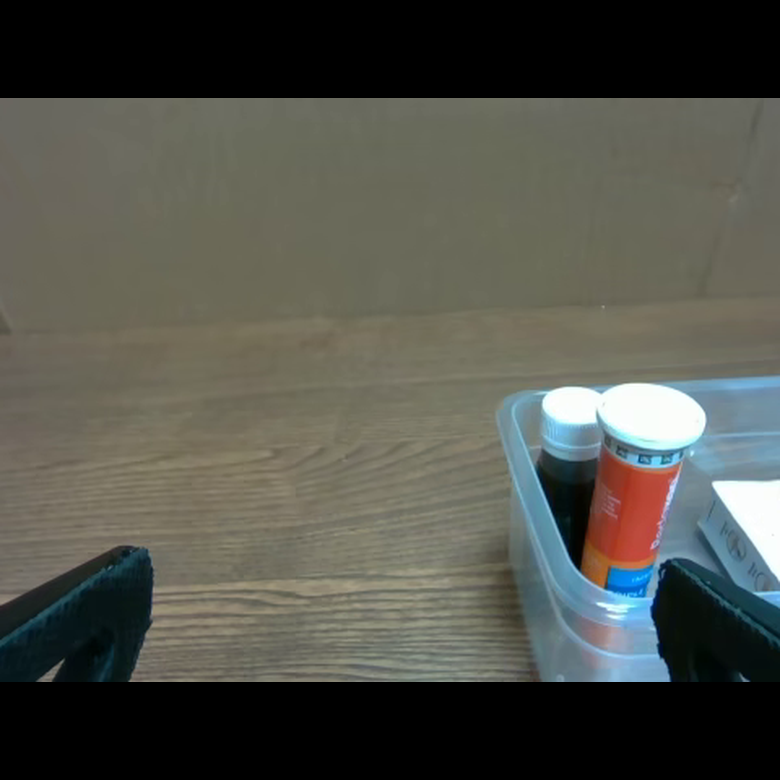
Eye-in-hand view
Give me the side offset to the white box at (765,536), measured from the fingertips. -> right 17.7 cm
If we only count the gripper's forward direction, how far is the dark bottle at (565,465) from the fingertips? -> 12.0 cm
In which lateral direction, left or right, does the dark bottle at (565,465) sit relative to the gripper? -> right
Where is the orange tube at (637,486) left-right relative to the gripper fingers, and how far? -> right 8.2 cm
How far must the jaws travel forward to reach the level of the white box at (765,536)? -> 12.7 cm
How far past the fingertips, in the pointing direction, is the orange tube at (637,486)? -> 7.8 cm
